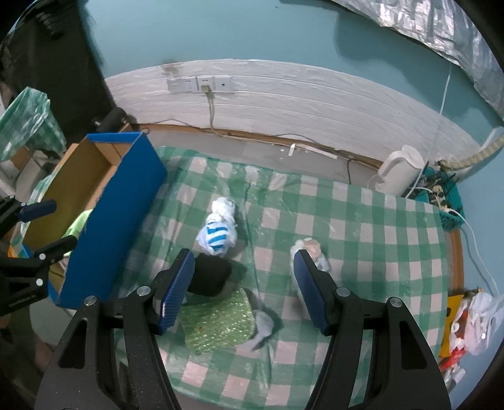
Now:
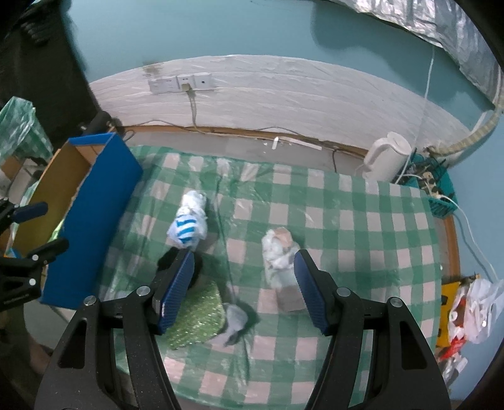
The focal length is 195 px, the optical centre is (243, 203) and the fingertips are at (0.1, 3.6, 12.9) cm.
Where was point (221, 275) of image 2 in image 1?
[248, 283]
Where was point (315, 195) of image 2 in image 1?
[339, 208]
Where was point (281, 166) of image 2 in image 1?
[308, 178]
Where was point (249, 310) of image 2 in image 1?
[275, 317]
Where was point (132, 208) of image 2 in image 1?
[156, 211]
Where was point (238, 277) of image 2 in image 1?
[264, 284]
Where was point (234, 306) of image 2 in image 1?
[262, 312]
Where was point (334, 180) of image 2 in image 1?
[356, 194]
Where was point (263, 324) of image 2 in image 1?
[286, 329]
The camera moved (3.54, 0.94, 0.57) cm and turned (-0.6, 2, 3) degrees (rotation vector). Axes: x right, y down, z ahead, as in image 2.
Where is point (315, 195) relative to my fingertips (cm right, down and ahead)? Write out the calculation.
In image 1: (339, 208)
Lens distortion: too large to triangulate
Depth: about 31.1 cm
Right of the camera: about 12.1 cm
Down from the camera: about -1.4 cm
From the fingertips = (right, down, depth) - fingertips = (12.1, -1.4, 31.1) - (0.1, 3.6, 12.9) = (12.0, -5.0, 18.2) cm
Between the fingers? no
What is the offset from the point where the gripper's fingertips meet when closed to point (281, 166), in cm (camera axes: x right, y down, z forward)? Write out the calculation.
In image 1: (308, 178)
Lens distortion: too large to triangulate
Depth: about 32.7 cm
Right of the camera: about 6.5 cm
Down from the camera: about -6.4 cm
From the fingertips = (right, down, depth) - fingertips = (6.5, -6.4, 32.7) - (0.1, 3.6, 12.9) = (6.4, -10.0, 19.8) cm
Between the fingers? no
